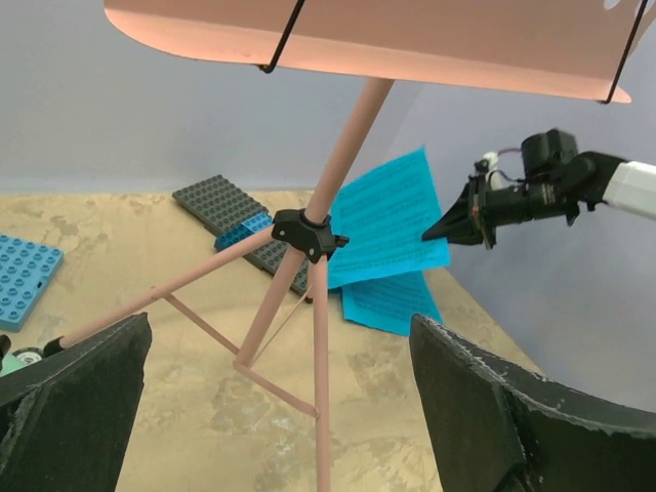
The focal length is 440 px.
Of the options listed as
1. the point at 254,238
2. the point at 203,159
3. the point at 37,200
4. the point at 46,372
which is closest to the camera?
the point at 46,372

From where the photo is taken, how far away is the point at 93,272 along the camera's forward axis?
58.1cm

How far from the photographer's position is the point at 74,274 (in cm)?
56.4

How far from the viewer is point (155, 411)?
476 mm

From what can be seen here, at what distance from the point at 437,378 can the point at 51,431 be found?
9.2 centimetres

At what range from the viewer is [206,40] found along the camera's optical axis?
0.19 m

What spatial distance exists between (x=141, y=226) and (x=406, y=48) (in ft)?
1.80

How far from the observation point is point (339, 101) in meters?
0.89

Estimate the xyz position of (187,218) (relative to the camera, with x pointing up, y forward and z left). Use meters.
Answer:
(0.047, 0.744, 0.243)

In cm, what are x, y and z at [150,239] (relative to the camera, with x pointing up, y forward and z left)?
(1.0, 67.0, 27.7)

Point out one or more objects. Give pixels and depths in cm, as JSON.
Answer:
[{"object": "tripod", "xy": [319, 195], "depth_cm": 37.5}, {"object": "held page", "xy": [385, 220], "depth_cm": 75.5}]

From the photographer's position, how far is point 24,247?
540mm

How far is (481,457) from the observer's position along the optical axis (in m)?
0.09

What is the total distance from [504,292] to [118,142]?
0.76m

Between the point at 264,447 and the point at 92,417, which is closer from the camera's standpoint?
the point at 92,417

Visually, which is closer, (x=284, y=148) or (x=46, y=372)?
(x=46, y=372)

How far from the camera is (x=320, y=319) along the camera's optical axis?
1.305 ft

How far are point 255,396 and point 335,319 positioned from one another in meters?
0.20
